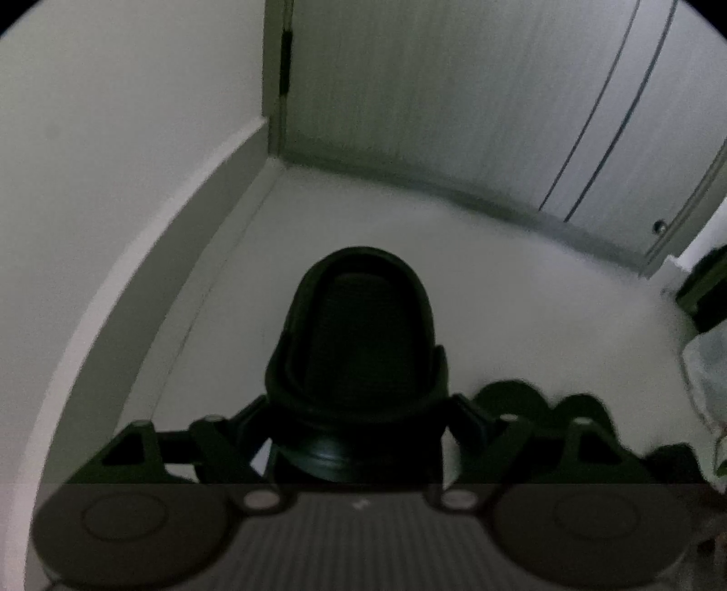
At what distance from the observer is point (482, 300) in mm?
380

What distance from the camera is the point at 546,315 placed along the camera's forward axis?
382 millimetres

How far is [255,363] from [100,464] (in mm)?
238

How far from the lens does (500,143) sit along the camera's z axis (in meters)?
0.387

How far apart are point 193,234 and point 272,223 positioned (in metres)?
0.109

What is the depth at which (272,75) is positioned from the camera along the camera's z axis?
1.163ft

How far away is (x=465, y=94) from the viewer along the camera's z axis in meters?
0.343

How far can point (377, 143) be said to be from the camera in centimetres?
43.4

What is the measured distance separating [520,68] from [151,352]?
52.7cm

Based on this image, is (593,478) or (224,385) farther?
(224,385)

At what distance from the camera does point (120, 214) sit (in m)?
0.214

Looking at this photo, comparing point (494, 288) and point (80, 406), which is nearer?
point (80, 406)

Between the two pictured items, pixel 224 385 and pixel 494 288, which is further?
pixel 494 288

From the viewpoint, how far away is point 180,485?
6.1 centimetres

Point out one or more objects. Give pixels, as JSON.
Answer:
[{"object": "lifted black clog", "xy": [359, 328]}]

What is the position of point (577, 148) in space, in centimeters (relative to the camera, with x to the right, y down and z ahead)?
(30.7, -23.8, 35.3)

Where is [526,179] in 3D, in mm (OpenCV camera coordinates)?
(248, -206, 422)

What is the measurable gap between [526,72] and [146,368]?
54.2 cm
